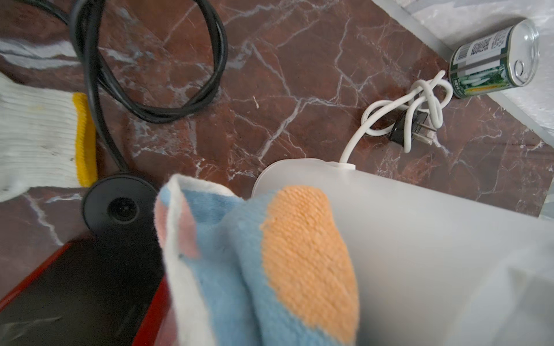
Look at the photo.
### How far does the camera sit from the cloth at (270, 270) in inches? Round it. Reply in plain English.
The depth of the cloth at (270, 270) is 2 inches.

### How far does the camera sit from the can at (494, 59) in inches? Round it. Reply in plain English.
The depth of the can at (494, 59) is 10 inches.

### How far does the camera sit from the spot at (271, 115) in inches? Round it. Reply in plain English.
The depth of the spot at (271, 115) is 8 inches.

### How far does the camera sit from the spot at (449, 150) in inches? Round it. Reply in plain English.
The depth of the spot at (449, 150) is 13 inches.

### How far does the camera sit from the spot at (241, 140) in inches? Round it. Reply in plain English.
The depth of the spot at (241, 140) is 8 inches.

